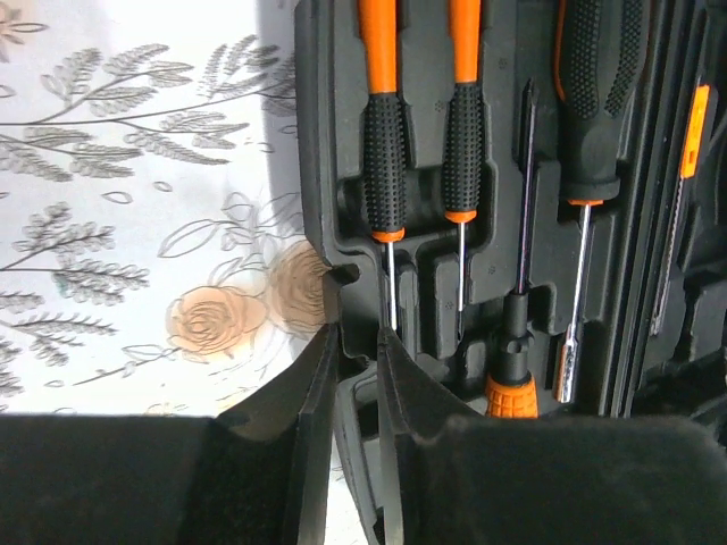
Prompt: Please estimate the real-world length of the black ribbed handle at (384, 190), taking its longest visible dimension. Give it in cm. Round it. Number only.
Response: 4

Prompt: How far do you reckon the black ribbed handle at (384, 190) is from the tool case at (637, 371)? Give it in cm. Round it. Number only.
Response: 18

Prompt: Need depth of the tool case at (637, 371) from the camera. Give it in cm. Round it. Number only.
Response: 22

